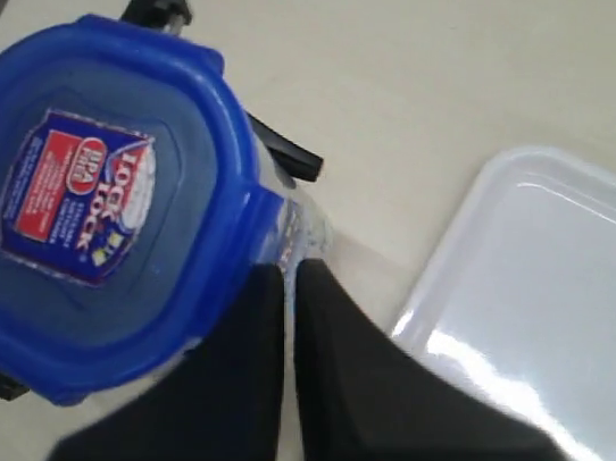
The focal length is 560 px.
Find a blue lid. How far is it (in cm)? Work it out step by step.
Pixel: (96, 211)
Opposite edges: (10, 373), (177, 38)
Apparent span = √((177 - 10)² + (373 - 38)²) = 374 px
Physical span ≈ 7.9 cm
Distance = focal length × physical span / apparent span = 560 × 7.9 / 374 = 11.8 cm
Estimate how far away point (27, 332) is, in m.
0.119
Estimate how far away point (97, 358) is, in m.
0.113
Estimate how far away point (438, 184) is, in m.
0.312
